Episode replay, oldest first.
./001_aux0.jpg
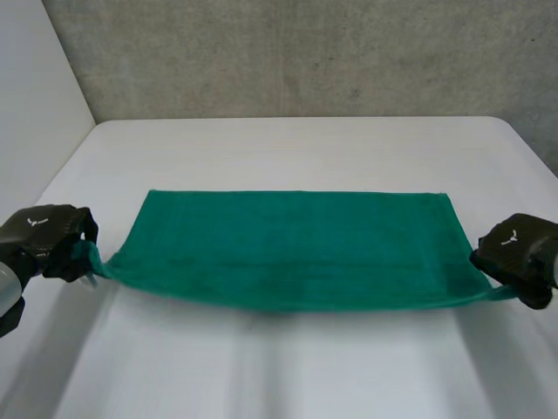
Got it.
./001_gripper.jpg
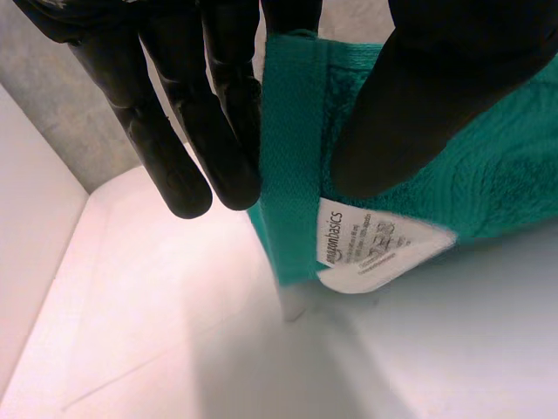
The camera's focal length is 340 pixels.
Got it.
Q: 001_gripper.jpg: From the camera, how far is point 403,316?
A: 230 mm.
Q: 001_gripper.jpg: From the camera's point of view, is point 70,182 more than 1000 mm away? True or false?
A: False.
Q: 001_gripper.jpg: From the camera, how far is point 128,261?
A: 412 mm.
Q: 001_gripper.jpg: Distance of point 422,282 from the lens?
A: 244 mm.
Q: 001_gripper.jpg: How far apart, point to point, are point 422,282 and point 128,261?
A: 331 mm.
